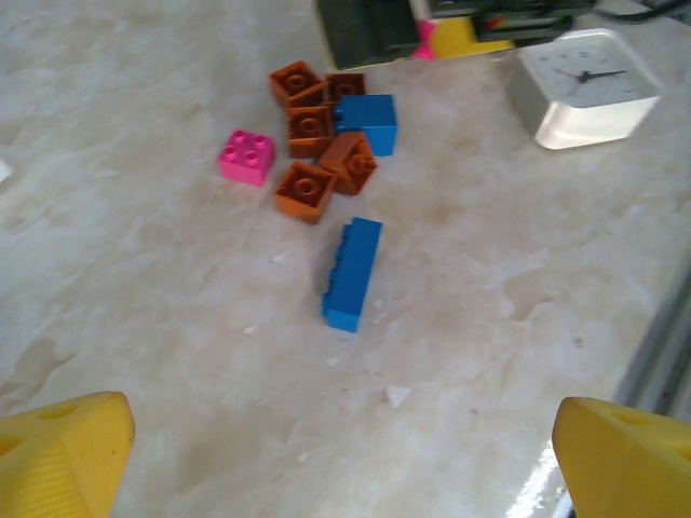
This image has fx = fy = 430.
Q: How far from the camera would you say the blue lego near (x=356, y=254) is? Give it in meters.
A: Depth: 0.253 meters.
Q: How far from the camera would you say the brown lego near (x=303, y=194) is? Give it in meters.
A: Depth: 0.282 meters.
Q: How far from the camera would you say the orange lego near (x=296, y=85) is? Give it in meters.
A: Depth: 0.335 meters.
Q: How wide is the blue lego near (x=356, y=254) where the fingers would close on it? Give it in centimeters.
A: Something like 2.2 centimeters.
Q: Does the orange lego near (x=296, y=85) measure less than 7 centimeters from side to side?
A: yes
